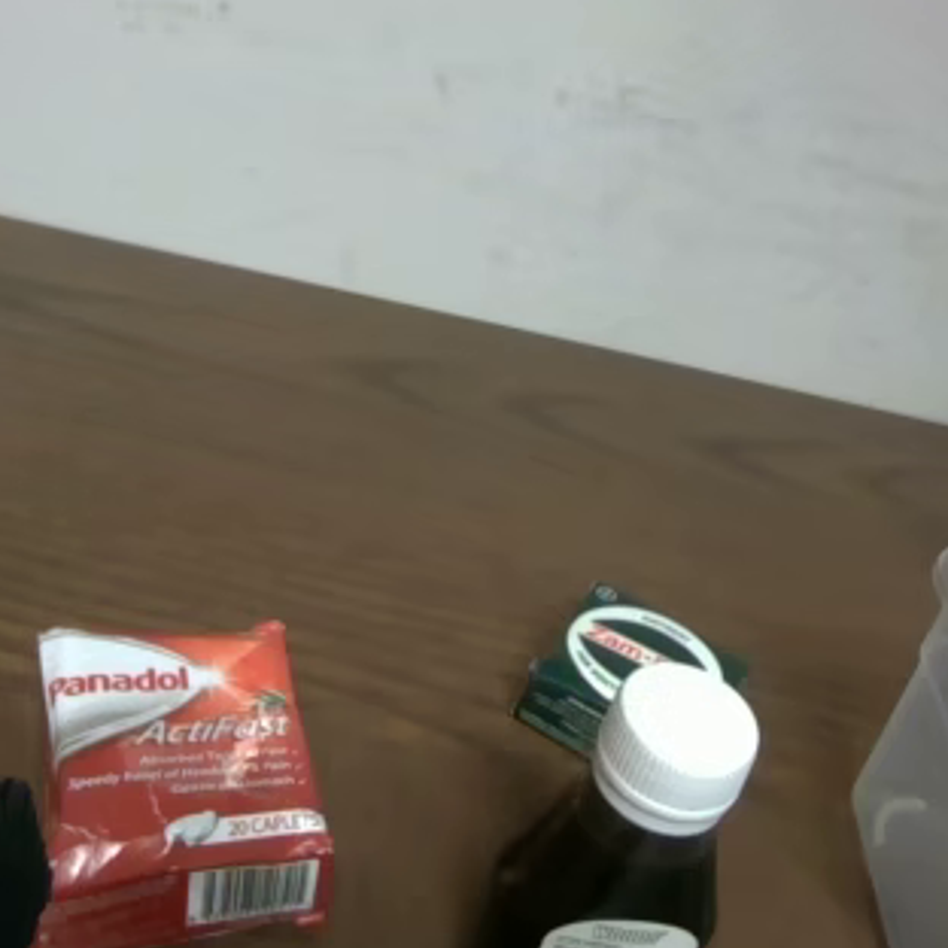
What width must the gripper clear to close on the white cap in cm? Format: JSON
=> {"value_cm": 2.9}
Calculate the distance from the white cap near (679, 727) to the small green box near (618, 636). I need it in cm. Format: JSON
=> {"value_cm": 15.4}
